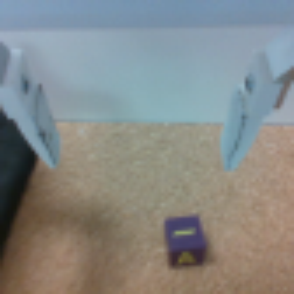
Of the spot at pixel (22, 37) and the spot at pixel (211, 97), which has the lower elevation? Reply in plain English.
The spot at pixel (211, 97) is lower.
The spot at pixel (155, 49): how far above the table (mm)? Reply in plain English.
It's 95 millimeters up.
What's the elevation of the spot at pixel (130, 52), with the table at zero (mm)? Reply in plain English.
It's 91 millimeters up.
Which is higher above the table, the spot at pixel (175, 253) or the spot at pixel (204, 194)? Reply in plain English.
The spot at pixel (175, 253) is higher.
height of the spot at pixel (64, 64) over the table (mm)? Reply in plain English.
It's 73 millimeters up.
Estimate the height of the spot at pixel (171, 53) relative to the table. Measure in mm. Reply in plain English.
Its height is 90 millimeters.
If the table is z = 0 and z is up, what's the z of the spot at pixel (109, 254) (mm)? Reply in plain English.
It's 0 millimeters up.
